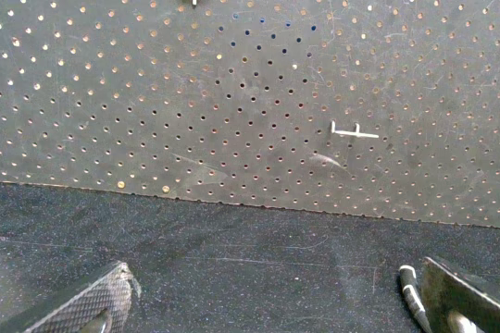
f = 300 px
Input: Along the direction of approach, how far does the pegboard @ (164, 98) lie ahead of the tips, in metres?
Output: The along-axis distance from the fingertips to the pegboard @ (164, 98) works out to 0.240 m.
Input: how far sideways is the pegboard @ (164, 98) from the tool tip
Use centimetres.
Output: The off-center distance of the pegboard @ (164, 98) from the gripper centerline is 12.6 cm to the left.
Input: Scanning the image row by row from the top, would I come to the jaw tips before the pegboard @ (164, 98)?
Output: No.
